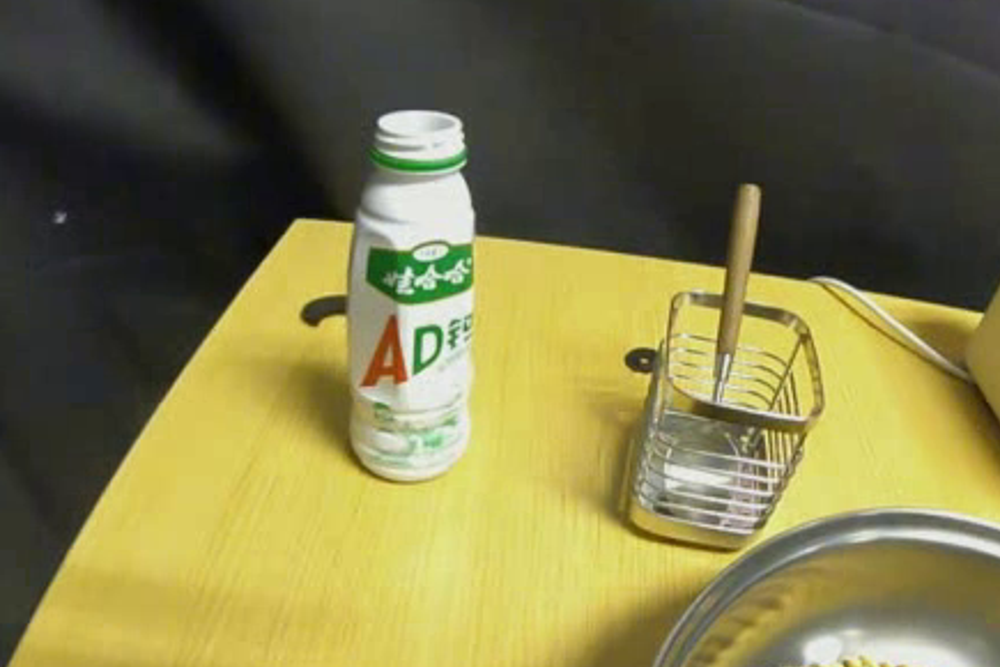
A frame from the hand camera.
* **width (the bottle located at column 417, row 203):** 5 cm
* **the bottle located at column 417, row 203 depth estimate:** 28 cm
